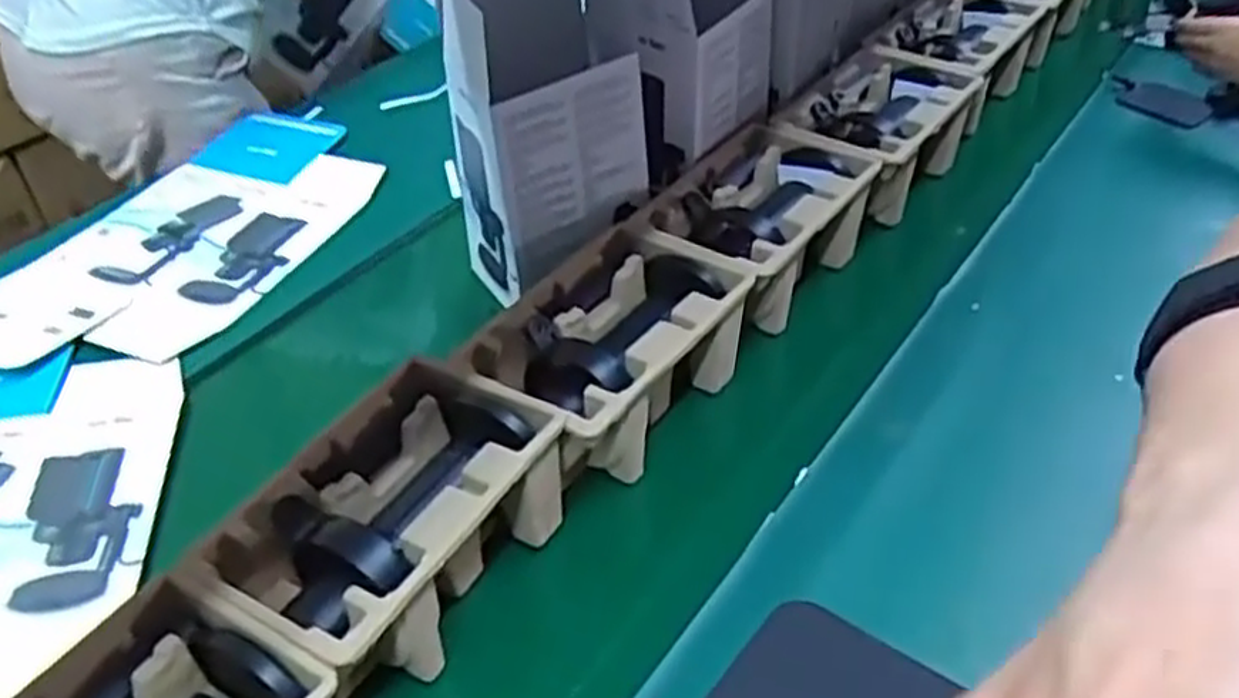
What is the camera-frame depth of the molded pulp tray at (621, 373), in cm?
80.5
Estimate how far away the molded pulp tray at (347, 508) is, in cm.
67.3
